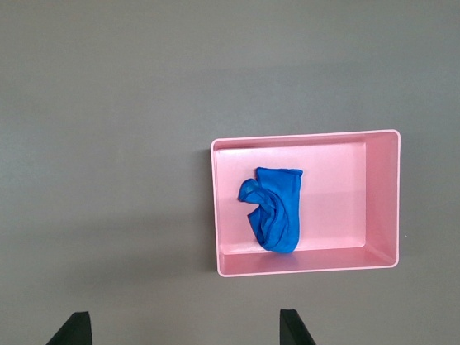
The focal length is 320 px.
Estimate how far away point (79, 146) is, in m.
0.640
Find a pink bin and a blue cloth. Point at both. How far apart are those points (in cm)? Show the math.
Pink bin: pixel (350, 178), depth ~ 63.8 cm
Blue cloth: pixel (275, 188), depth ~ 60.7 cm
Gap in the image plane ~ 15.9 cm
Depth gap = 63.8 - 60.7 = 3.1 cm
Total distance = sqrt(gap in the image plane**2 + depth gap**2) = sqrt(15.9**2 + 3.1**2) = 16.2 cm
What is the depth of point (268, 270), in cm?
58.6
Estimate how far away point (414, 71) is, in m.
0.612
